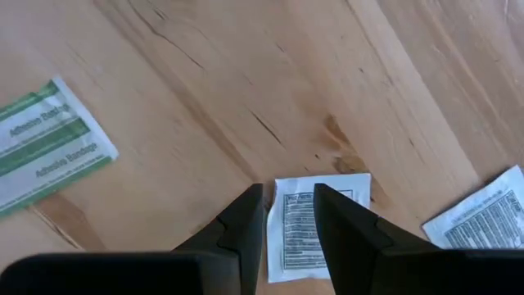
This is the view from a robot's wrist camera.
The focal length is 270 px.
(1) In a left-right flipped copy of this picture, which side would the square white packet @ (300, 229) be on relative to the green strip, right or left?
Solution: left
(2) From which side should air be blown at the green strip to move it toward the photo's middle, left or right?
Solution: left
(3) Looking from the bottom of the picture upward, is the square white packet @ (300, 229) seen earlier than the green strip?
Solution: yes
